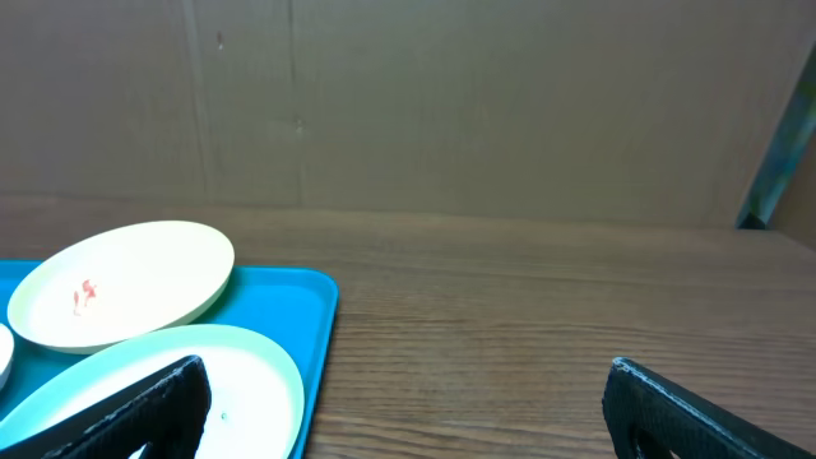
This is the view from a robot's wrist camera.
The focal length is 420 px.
Assuming x increases rightward, does the tray @ (276, 301) have a smaller x-coordinate than the image's centre pixel?
[A] yes
[B] no
Answer: A
Should a person facing the camera turn right to look at the tray @ (276, 301)?
[A] yes
[B] no
Answer: A
